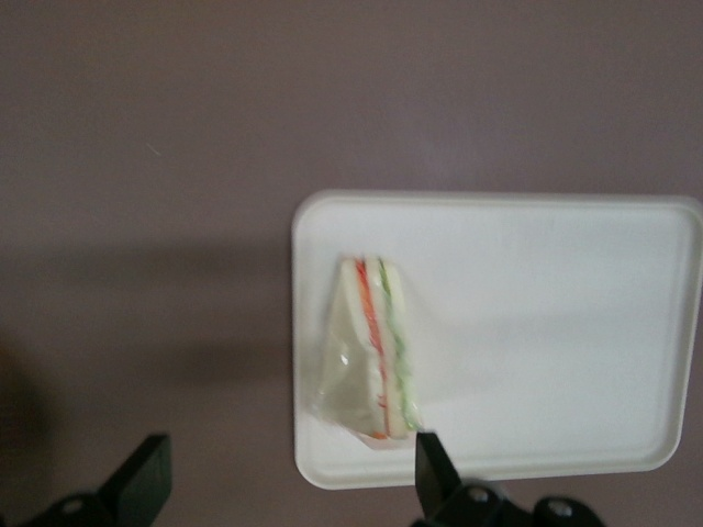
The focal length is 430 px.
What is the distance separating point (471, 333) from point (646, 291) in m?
0.175

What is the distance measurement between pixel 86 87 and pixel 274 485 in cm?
37.1

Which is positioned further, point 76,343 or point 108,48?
point 76,343

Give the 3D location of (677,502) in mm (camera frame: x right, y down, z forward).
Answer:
(333, 241, 440)

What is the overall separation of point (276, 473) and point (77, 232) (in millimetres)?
269

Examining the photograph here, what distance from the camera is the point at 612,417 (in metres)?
0.417

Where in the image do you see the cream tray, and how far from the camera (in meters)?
[550,284], 0.390 meters

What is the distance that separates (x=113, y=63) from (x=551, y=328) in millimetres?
434

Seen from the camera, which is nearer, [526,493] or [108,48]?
[108,48]

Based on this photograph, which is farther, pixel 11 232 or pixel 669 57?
pixel 669 57

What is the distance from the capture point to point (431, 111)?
1.173 ft

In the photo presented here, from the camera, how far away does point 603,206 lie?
385 mm

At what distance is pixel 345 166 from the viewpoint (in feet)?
1.169

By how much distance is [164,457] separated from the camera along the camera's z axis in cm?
14.5

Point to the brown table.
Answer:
[143,221]

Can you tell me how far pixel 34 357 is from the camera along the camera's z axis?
35.1cm

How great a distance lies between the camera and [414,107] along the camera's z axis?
0.356m

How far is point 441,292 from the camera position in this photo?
379 mm

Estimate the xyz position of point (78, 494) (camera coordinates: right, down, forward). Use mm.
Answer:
(-70, 57, 107)
